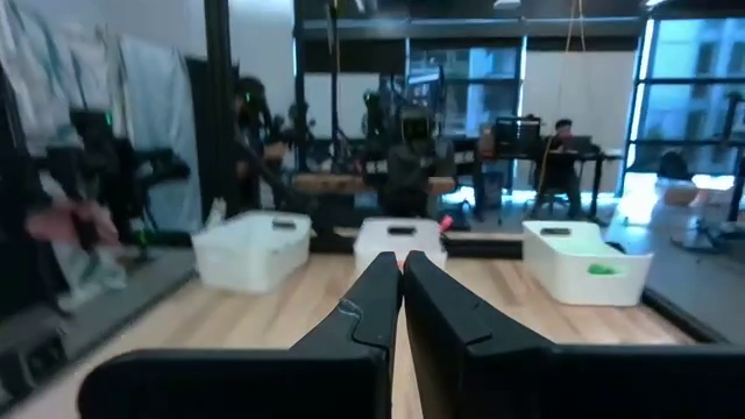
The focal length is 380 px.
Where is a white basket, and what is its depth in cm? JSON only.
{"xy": [252, 249], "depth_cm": 57.8}
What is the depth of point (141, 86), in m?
2.64
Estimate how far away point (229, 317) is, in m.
0.52
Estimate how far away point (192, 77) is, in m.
3.07
